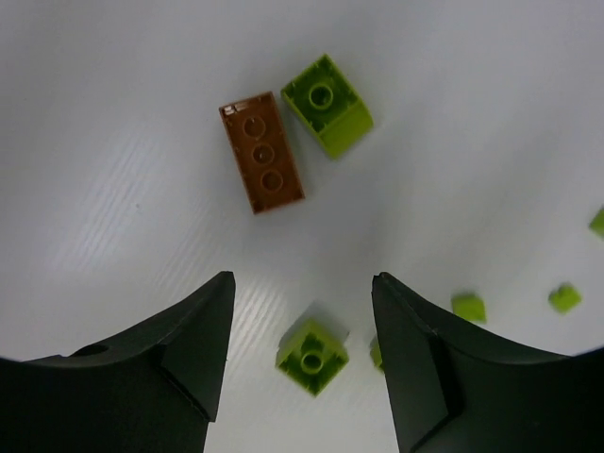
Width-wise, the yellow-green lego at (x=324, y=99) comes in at 0.032 m.
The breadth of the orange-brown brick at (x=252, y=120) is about 0.031 m.
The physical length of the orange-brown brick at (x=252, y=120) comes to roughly 0.063 m.
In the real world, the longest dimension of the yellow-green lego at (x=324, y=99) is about 0.047 m.
